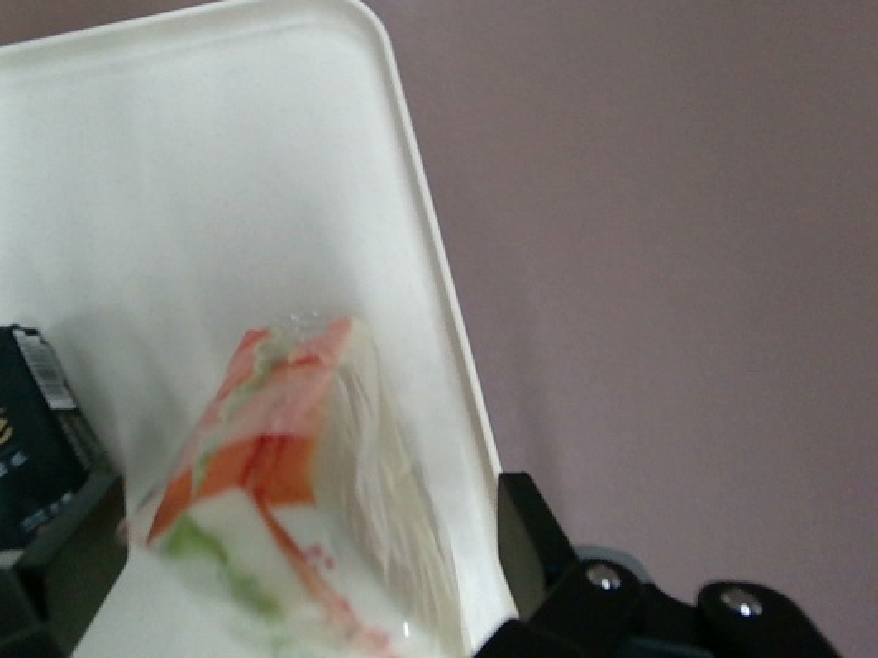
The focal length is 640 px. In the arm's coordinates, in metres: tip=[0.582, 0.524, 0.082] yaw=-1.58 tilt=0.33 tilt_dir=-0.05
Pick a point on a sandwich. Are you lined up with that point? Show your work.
Sandwich: pixel (285, 493)
Spot straight below the gripper: (319, 478)
Gap right in the image ~ -0.008 m
Gap up in the image ~ -0.002 m
Image right, in the arm's axes = (cos(yaw), sin(yaw)) = (cos(-1.58), sin(-1.58)) = (-0.009, -1.000)
Image up, in the arm's axes = (-sin(yaw), cos(yaw)) = (1.000, -0.009)
Move = gap right * image right + gap up * image up = -0.008 * (-0.009, -1.000) + (-0.002) * (1.000, -0.009) = (-0.002, 0.008) m
New position = tip + move = (0.582, 0.524) + (-0.002, 0.008) = (0.580, 0.532) m
Length of the move = sqrt((-0.002)**2 + 0.008**2) = 0.008 m
Lined up (within 0.02 m)? 0.008 < 0.02, so yes
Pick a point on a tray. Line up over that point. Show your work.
Tray: pixel (152, 194)
Spot straight below the gripper: (319, 478)
Gap right in the image ~ -0.074 m
Gap up in the image ~ 0.103 m
Image right, in the arm's axes = (cos(yaw), sin(yaw)) = (cos(-1.58), sin(-1.58)) = (-0.009, -1.000)
Image up, in the arm's axes = (-sin(yaw), cos(yaw)) = (1.000, -0.009)
Move = gap right * image right + gap up * image up = -0.074 * (-0.009, -1.000) + 0.103 * (1.000, -0.009) = (0.104, 0.073) m
New position = tip + move = (0.582, 0.524) + (0.104, 0.073) = (0.686, 0.597) m
Length of the move = sqrt(0.104**2 + 0.073**2) = 0.127 m
Already lined up (within 0.02 m)? 0.127 >= 0.02, so no
